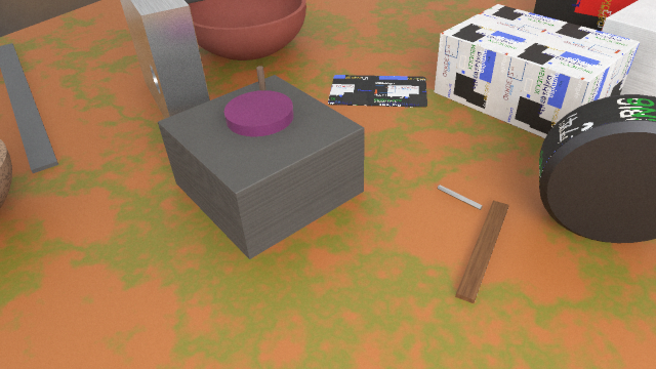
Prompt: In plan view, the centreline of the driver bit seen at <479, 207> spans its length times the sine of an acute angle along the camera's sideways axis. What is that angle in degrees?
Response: 45

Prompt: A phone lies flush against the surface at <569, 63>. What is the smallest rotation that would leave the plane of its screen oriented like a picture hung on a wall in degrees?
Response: 90

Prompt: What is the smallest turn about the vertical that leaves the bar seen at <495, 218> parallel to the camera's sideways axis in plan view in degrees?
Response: 62

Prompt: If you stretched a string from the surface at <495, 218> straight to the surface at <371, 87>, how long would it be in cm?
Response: 19.0

